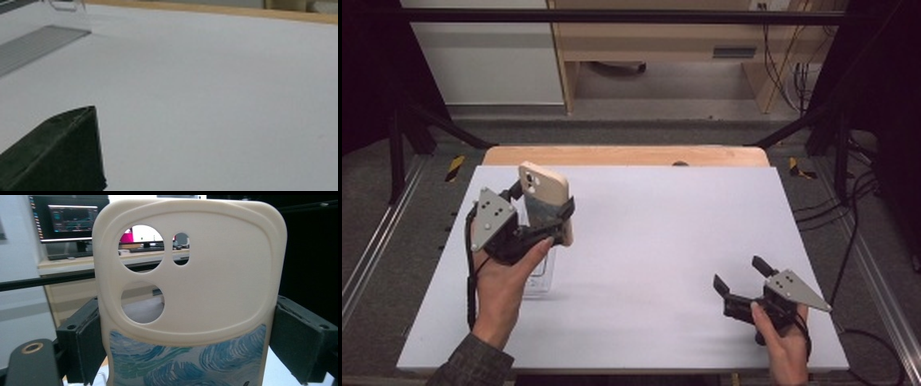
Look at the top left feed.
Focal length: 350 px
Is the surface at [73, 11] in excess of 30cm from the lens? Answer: Yes
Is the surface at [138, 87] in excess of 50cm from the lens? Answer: No
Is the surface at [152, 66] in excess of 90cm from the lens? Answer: No
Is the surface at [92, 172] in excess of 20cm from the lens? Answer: No
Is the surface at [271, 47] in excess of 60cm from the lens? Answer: No
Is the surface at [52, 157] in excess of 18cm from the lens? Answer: No
